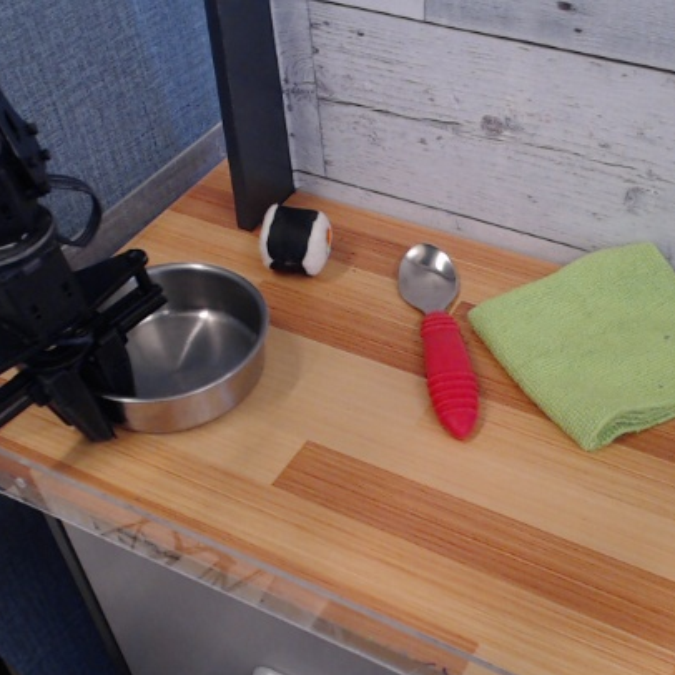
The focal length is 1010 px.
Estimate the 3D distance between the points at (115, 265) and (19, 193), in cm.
7.0
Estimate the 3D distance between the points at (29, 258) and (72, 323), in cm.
4.2
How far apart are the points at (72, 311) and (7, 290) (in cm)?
3.2
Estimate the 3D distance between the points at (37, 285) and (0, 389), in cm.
5.4
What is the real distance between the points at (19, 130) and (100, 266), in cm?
8.1
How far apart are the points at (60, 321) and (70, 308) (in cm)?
0.7
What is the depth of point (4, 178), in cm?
37.5
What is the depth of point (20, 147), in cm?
37.6
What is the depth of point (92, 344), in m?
0.452
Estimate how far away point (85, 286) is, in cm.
44.3
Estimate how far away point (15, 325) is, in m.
0.425
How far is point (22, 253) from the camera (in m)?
0.389
